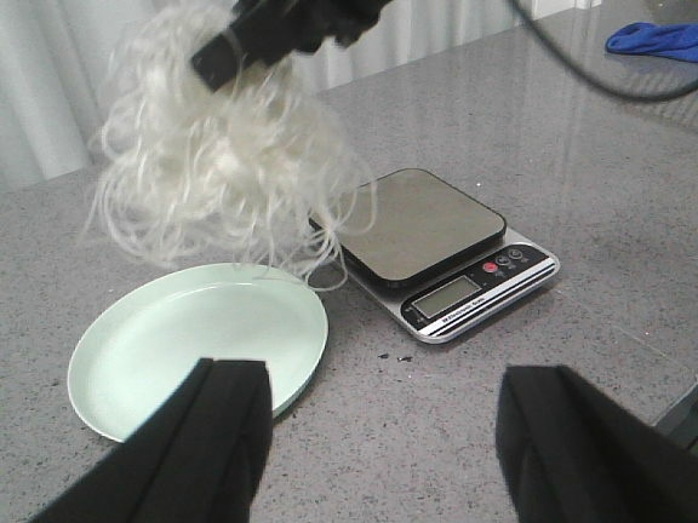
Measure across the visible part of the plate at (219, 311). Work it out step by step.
Real size ≈ 18.2 cm
Edges: (69, 369), (327, 326)
Size in the image = √((327 - 69)² + (369 - 326)²) = 262 px
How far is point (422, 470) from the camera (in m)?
0.36
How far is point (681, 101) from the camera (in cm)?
77.5
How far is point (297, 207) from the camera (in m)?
0.36
